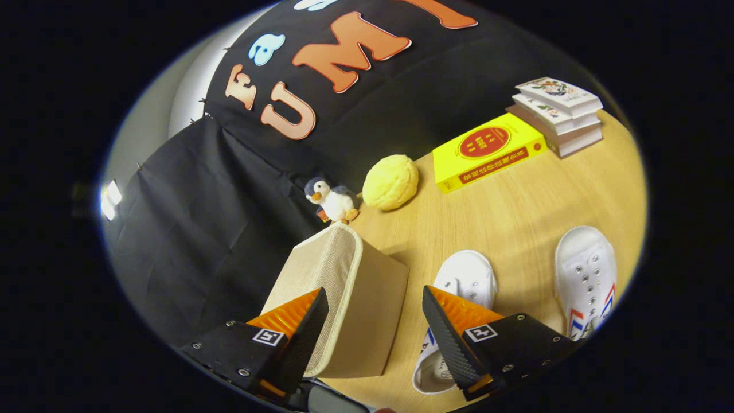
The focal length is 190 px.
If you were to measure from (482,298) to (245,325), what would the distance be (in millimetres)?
225

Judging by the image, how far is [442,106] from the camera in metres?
0.503

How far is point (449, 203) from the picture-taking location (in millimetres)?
370

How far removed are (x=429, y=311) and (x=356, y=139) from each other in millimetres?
749

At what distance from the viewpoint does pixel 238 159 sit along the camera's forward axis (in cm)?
85.9

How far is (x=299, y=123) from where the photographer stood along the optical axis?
704 millimetres

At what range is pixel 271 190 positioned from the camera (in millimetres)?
961

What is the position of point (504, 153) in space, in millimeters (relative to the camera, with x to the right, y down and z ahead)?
(247, -131, 276)

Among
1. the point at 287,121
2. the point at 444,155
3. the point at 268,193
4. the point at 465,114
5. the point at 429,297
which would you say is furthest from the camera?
the point at 268,193

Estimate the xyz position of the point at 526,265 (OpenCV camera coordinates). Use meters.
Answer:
(0.193, 0.076, 0.172)

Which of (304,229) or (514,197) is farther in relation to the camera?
(304,229)

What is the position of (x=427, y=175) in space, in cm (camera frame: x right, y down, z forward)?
(15.0, -12.3, 50.9)

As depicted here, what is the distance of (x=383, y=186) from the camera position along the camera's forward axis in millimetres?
457

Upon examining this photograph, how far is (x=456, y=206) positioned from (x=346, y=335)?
0.318 meters

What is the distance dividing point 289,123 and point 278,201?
20.05 inches

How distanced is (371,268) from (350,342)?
0.421 feet

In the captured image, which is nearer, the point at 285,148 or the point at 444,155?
the point at 444,155

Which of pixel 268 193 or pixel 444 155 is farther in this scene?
pixel 268 193

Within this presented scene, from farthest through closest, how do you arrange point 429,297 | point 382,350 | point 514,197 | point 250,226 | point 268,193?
point 268,193 → point 250,226 → point 514,197 → point 382,350 → point 429,297

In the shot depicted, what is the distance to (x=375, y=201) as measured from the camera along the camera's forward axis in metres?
0.492

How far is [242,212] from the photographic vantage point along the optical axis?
2.677ft

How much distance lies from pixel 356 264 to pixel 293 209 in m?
0.915

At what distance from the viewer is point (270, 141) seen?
83.4 centimetres
